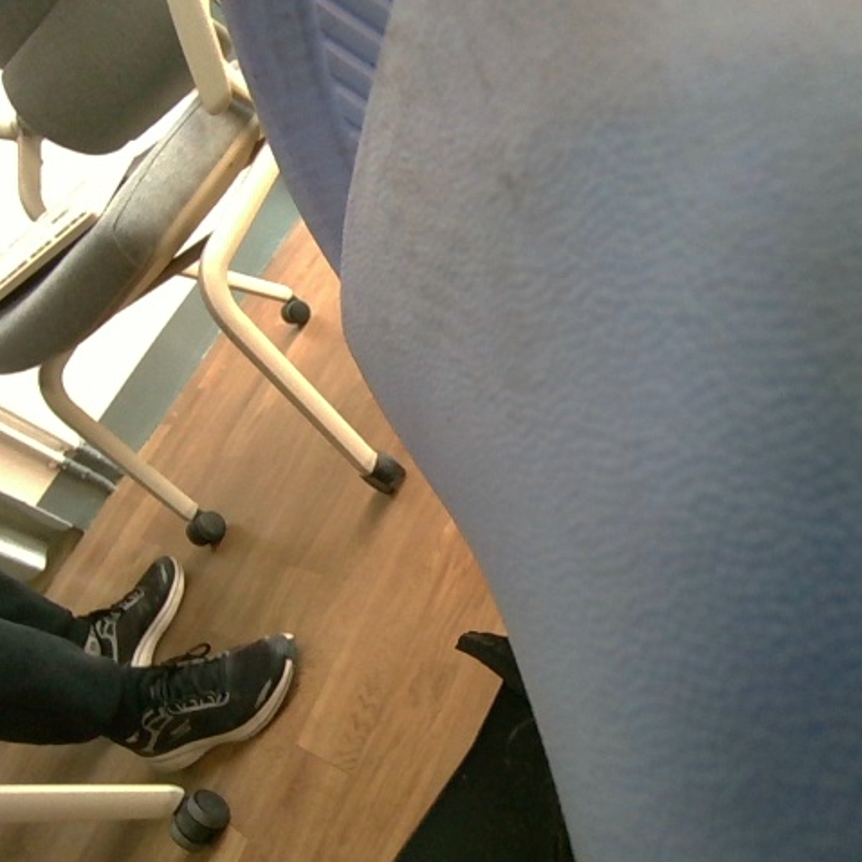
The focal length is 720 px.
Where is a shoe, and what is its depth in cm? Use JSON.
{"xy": [202, 704], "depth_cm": 84.0}
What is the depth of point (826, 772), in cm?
7.2
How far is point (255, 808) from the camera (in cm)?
80.8
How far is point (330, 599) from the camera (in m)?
0.932
